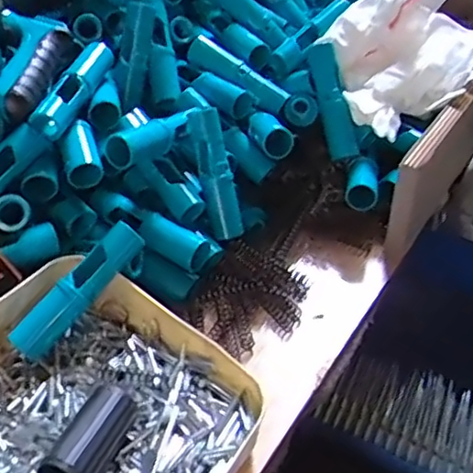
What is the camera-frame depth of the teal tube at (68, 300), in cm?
47.9
